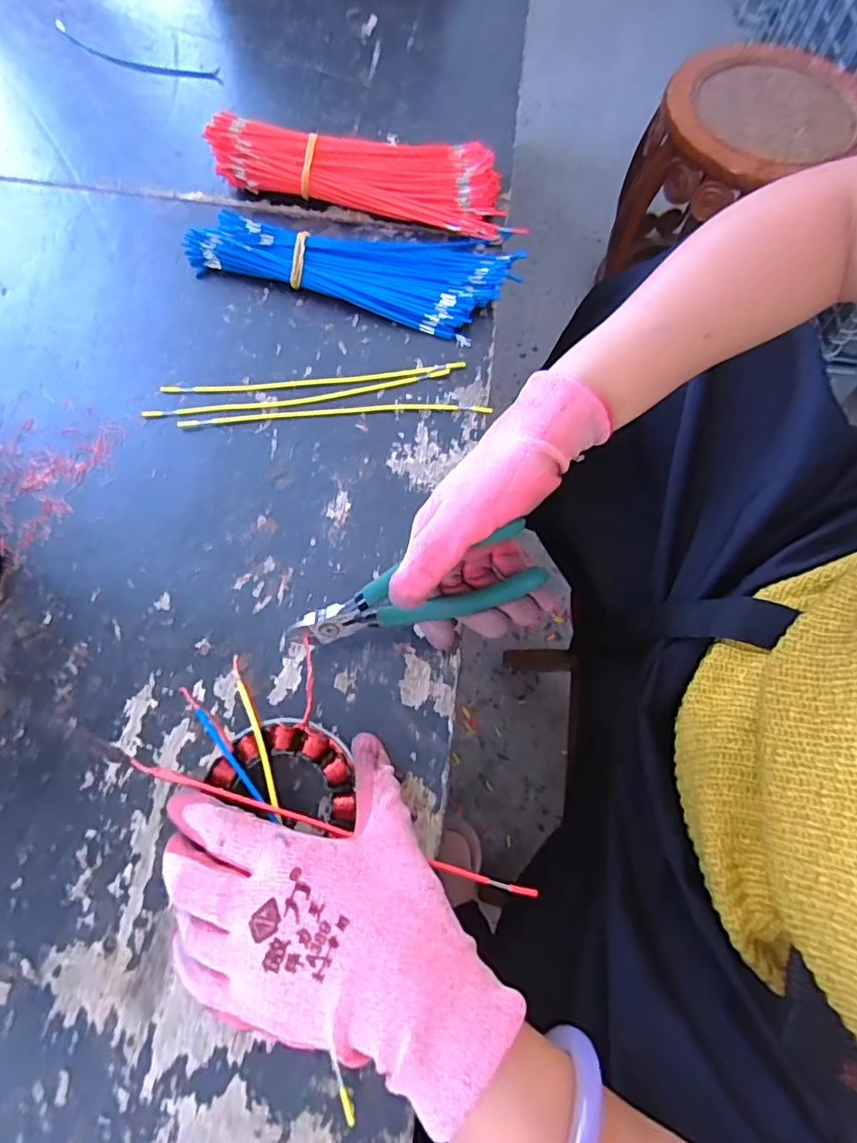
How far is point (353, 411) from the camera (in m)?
0.43
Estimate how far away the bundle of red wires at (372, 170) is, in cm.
50.2
